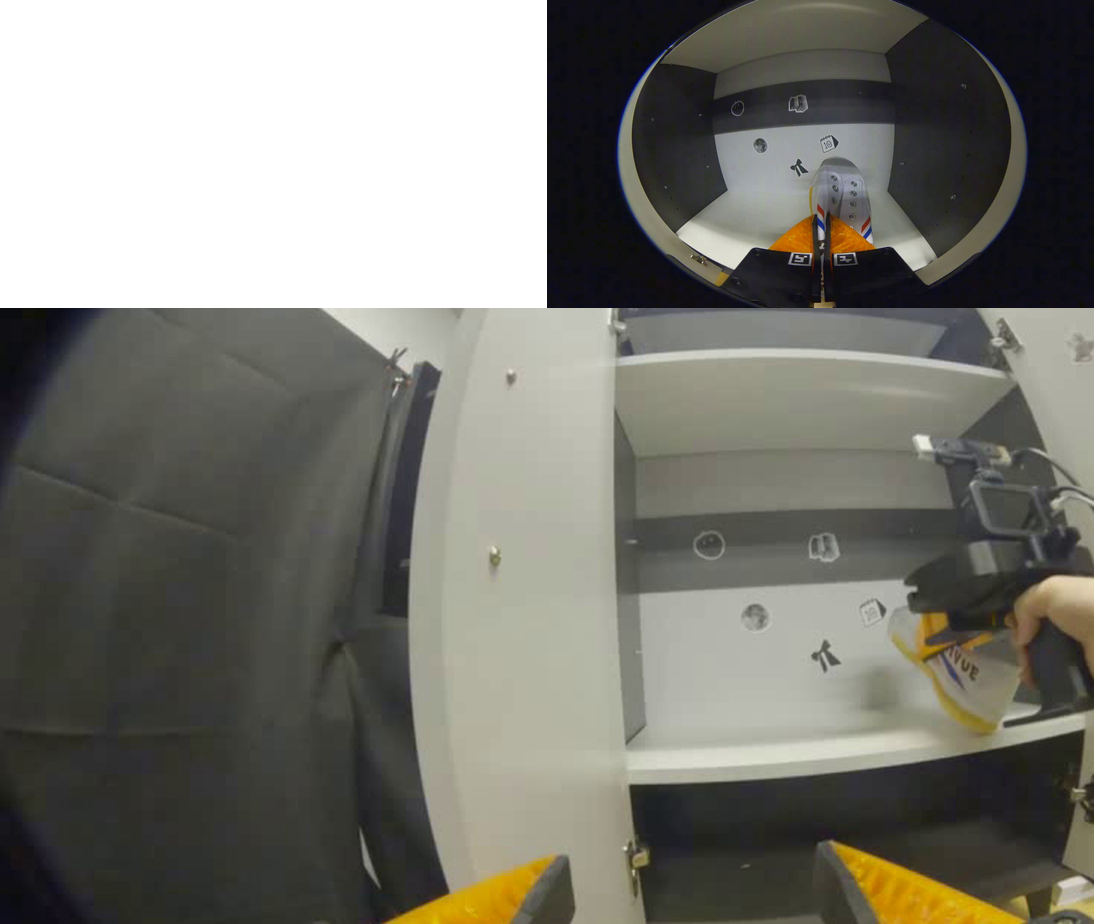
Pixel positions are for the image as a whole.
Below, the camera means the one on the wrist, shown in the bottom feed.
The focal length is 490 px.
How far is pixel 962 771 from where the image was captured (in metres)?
0.515

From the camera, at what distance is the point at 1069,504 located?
28.5cm

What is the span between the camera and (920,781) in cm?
53.7

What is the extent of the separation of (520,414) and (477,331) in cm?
6.9

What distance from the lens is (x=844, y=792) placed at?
57.4 centimetres

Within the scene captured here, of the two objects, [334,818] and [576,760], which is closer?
[576,760]

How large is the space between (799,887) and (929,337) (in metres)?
0.991

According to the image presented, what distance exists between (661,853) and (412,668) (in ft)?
1.942

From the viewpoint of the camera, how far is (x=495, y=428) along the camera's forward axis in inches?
8.99

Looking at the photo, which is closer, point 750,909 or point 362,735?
point 750,909

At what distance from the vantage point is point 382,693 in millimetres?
851

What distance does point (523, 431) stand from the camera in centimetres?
26.3

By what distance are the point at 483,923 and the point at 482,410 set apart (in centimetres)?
22.9

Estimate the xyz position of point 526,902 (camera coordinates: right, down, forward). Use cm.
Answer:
(-1.3, 9.2, 11.7)

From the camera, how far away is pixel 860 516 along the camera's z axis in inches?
25.32

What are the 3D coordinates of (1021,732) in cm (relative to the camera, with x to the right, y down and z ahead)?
(44.7, 13.5, 27.8)

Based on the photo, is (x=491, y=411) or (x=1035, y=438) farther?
(x=1035, y=438)

